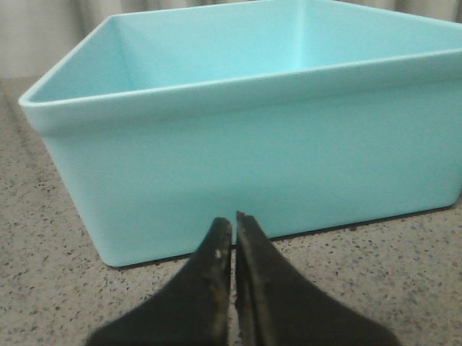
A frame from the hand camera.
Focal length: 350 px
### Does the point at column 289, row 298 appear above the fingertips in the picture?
No.

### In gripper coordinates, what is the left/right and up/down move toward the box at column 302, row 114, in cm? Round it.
Right 3 cm; up 3 cm.

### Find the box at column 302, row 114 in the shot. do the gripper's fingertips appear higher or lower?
Lower.

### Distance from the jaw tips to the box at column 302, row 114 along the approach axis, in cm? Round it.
7 cm.

